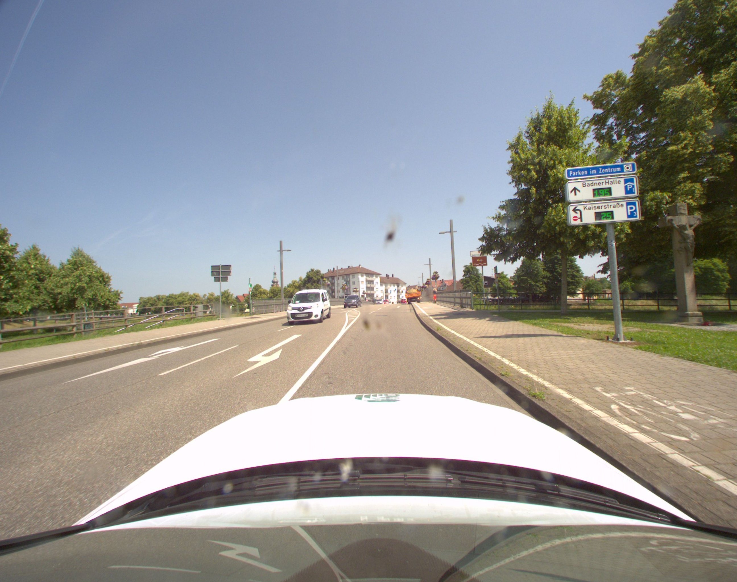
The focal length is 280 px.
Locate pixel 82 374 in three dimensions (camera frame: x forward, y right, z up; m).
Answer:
(6.01, -6.34, -1.82)

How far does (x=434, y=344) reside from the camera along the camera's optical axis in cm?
764

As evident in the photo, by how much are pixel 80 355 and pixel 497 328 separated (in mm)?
12091

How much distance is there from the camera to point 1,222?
9.07m

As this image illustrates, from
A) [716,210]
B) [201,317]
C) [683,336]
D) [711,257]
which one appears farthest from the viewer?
[201,317]

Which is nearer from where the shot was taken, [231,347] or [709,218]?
[231,347]

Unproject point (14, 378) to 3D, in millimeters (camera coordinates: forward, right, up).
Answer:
(6067, -7906, -1928)

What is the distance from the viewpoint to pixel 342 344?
307 inches

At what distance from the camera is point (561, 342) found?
6258 millimetres

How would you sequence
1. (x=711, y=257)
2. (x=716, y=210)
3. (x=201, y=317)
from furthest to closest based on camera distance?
(x=201, y=317)
(x=711, y=257)
(x=716, y=210)

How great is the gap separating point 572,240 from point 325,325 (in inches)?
399

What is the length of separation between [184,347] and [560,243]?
15048 millimetres

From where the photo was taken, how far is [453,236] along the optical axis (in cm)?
2234

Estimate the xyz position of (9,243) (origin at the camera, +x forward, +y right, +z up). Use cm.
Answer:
(913, -1205, 150)

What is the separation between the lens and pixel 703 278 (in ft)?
256

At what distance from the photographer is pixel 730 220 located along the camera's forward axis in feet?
31.8

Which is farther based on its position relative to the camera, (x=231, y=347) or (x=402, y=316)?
(x=402, y=316)

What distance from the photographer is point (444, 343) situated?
7.84 meters

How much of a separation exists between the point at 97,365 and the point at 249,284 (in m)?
15.9

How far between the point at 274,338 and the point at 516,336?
7414 mm

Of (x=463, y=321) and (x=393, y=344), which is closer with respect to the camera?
(x=393, y=344)

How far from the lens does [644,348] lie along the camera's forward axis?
5336 mm

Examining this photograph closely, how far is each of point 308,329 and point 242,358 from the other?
4.87 m
